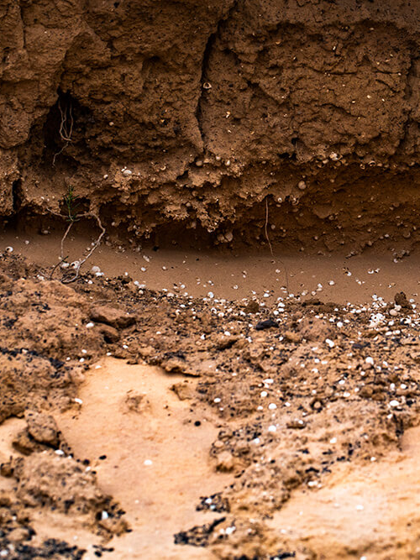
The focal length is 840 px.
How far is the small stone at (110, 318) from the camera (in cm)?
477.3
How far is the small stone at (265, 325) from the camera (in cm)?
487.1
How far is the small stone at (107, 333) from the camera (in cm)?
464.1
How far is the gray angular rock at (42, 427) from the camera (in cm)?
369.1
